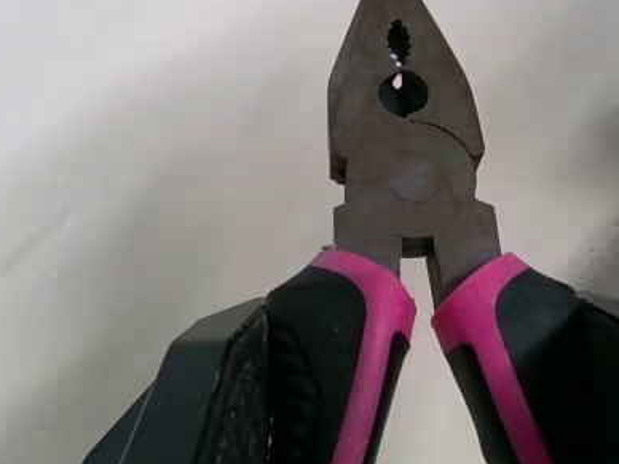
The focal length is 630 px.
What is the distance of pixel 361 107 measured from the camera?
0.365 ft

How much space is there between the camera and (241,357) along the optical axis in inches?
2.86

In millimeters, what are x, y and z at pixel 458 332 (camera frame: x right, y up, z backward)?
(20, -14, -84)

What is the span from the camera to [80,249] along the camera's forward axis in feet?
0.689

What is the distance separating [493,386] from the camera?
0.258 feet

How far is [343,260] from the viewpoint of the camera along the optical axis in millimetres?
90

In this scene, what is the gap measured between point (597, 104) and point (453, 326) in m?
0.153

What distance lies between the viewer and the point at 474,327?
82 mm

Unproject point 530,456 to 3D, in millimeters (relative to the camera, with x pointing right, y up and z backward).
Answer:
(27, -28, -74)

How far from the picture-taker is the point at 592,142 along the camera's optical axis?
0.646 feet

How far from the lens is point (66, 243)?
0.213 metres

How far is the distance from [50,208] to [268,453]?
0.553 feet

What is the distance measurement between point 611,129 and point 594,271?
0.056 meters

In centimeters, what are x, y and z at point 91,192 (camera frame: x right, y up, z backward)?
(-7.3, 1.3, -22.1)

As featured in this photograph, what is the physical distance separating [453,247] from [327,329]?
25 millimetres

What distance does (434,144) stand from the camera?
0.107 m

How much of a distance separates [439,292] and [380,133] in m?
0.031

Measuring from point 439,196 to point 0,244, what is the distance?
0.168 meters
